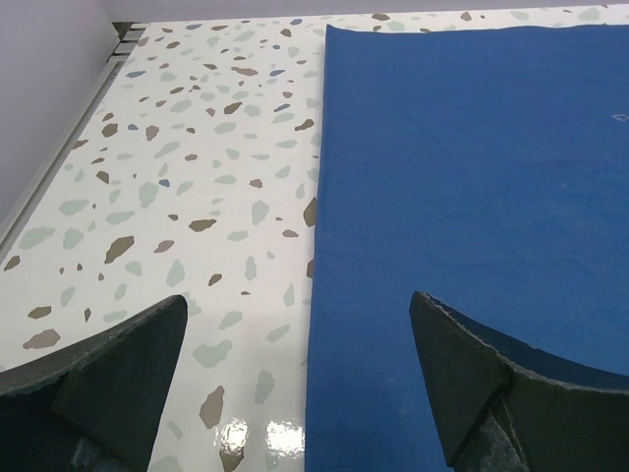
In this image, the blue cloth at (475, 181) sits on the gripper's right.
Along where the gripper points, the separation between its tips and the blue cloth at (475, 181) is 5.2 in.
